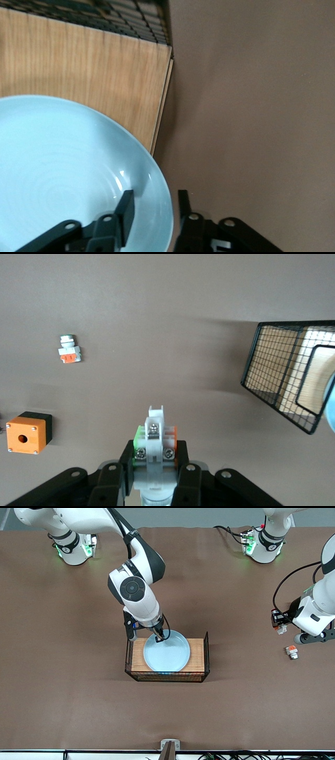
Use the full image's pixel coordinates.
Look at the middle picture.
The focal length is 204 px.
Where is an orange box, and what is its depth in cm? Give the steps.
Pixel: (27, 433)
Edges: (29, 411), (29, 453)
Size in the image = 453 − 411 = 42 px
True size ≈ 10.3 cm
Distance = focal length × true size ÷ size in the image = 204 × 10.3 ÷ 42 = 50.0 cm
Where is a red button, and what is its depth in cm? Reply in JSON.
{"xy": [153, 449], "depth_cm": 13.2}
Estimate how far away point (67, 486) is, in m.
0.099
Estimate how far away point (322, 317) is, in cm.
47.7
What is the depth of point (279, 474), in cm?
59.5
